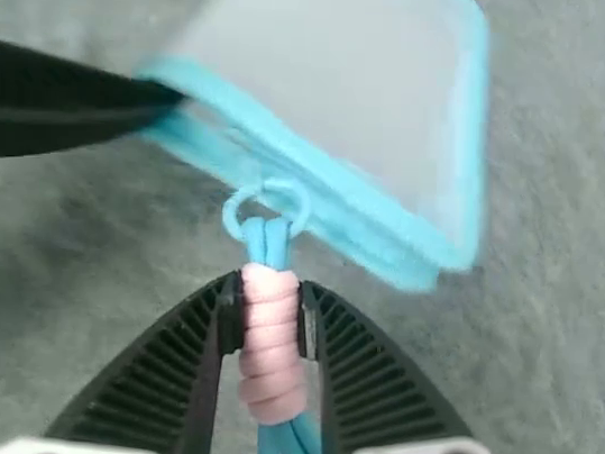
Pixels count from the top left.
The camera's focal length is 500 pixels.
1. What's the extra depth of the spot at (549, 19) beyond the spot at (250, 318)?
By about 8.0 inches.
